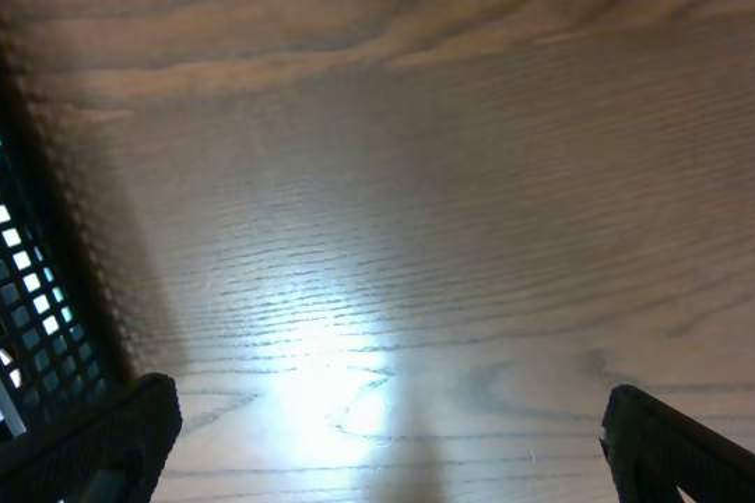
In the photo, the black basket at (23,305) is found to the left of the gripper.
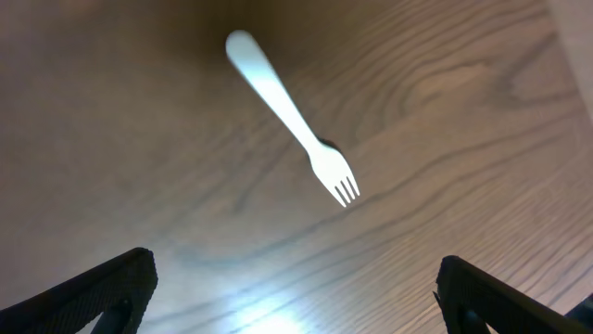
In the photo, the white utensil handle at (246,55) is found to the left of the gripper.
